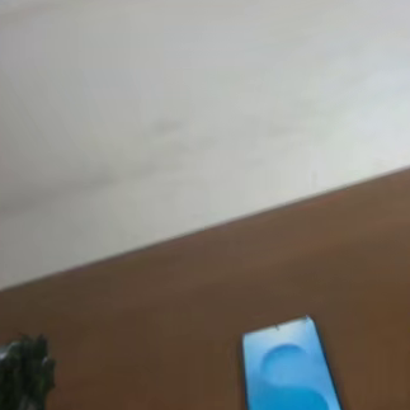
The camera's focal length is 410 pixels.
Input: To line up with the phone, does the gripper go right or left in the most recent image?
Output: Right
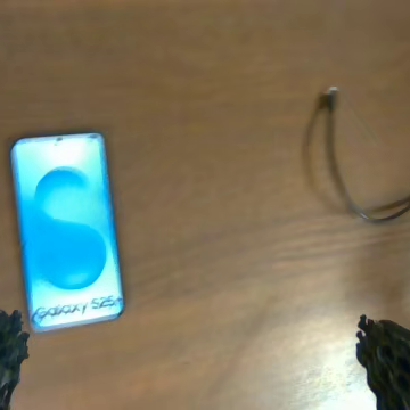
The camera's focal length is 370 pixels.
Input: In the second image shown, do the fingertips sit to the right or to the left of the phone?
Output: Right
